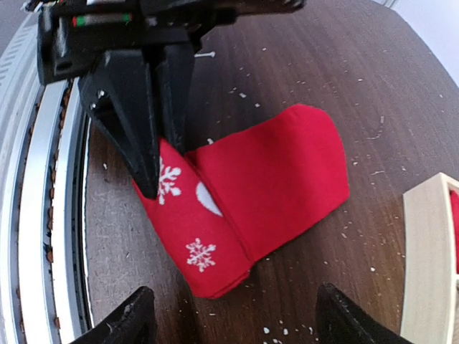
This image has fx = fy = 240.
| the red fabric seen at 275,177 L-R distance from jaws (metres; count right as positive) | 0.028 |
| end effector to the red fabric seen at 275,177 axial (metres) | 0.091 |
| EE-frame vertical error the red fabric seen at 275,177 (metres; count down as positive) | -0.015 |
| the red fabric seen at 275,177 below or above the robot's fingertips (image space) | above |
